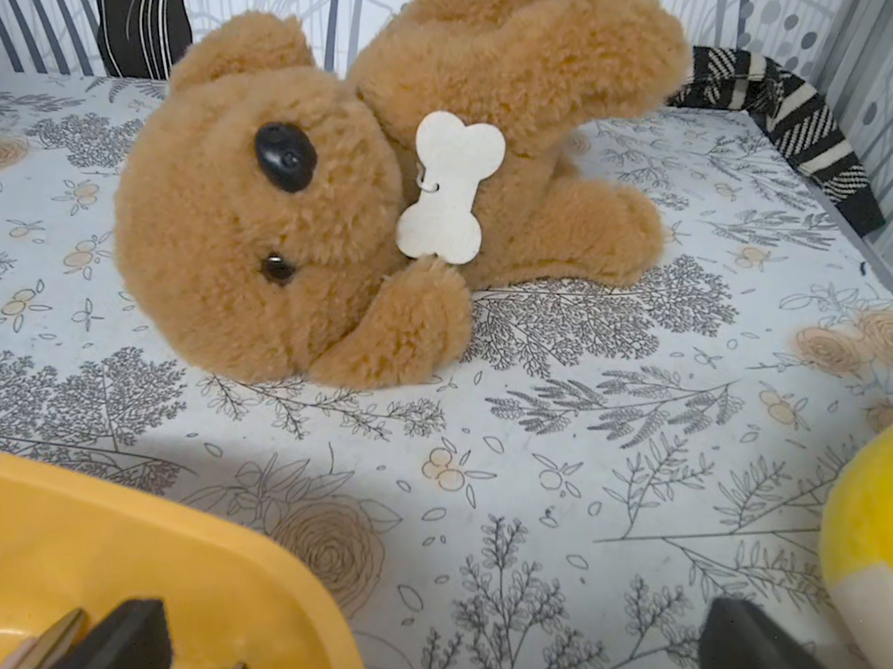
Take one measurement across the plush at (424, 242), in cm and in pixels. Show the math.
Real size ~ 12.1 cm
Endpoints: (374, 37), (453, 360)
Size in the image = sqrt((453 - 374)**2 + (360 - 37)**2) = 333 px
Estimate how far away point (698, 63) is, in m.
0.44
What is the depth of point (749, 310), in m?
0.29
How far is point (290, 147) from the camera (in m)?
0.18
